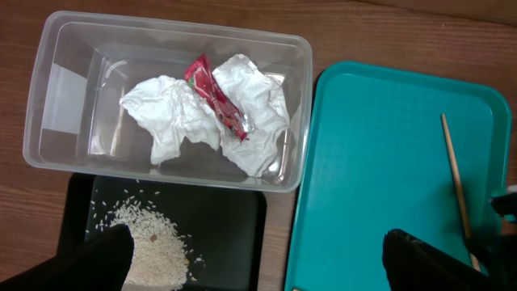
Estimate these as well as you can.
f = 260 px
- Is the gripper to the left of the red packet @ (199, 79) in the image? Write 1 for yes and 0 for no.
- 0
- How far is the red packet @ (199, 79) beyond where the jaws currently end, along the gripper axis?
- 0.296 m
